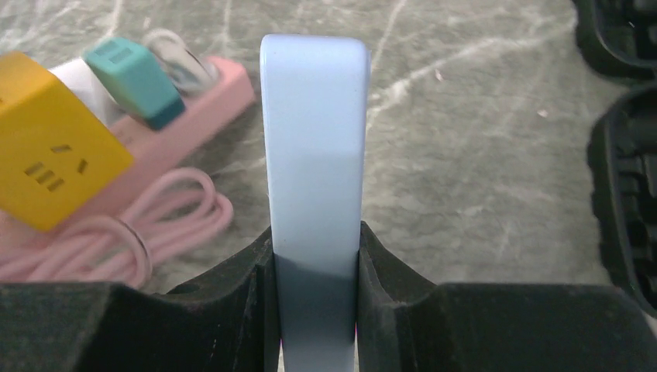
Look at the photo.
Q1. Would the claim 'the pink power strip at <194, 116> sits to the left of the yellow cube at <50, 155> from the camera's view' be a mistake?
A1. yes

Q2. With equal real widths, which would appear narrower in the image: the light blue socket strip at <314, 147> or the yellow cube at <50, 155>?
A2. the yellow cube

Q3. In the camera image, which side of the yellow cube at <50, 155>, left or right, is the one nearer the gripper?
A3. right

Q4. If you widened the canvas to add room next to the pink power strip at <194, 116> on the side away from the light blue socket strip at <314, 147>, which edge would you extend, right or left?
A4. left

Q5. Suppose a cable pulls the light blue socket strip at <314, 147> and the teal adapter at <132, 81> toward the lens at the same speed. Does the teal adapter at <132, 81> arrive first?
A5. no

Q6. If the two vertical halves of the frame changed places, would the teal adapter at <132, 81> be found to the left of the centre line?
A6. no

